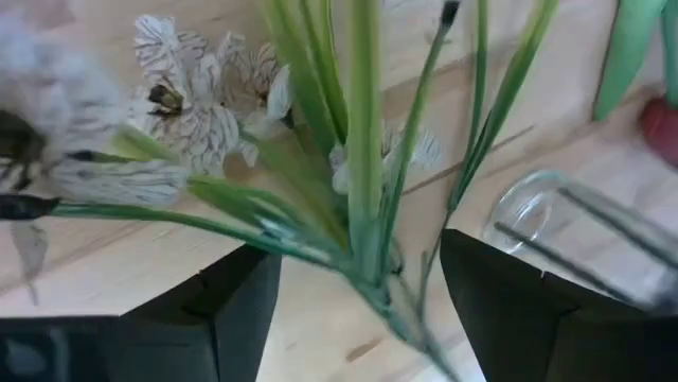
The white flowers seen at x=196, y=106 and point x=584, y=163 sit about 20 centimetres from each other.
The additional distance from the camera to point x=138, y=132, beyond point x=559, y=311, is 3 centimetres.
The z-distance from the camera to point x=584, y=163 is 19 centimetres.
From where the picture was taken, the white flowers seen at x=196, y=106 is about 9 centimetres away.
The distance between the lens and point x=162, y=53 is 8 centimetres.
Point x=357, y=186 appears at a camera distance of 12 centimetres.
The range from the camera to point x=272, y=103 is 10 centimetres.
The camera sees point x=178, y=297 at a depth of 7 centimetres.
